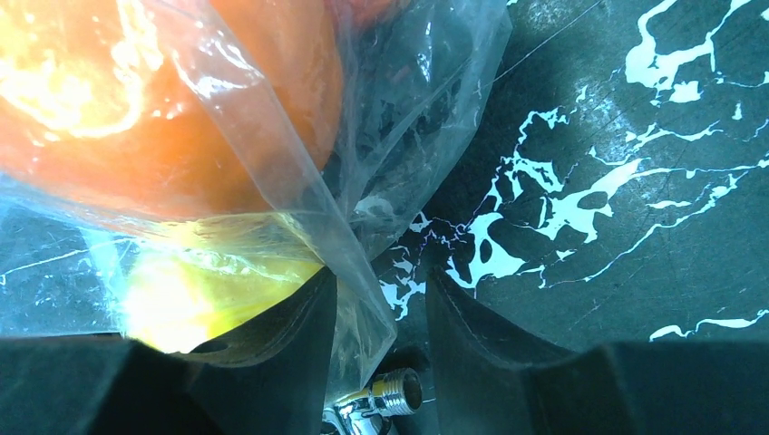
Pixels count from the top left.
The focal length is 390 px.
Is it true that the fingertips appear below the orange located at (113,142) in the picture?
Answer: yes
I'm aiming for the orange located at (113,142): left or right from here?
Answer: left
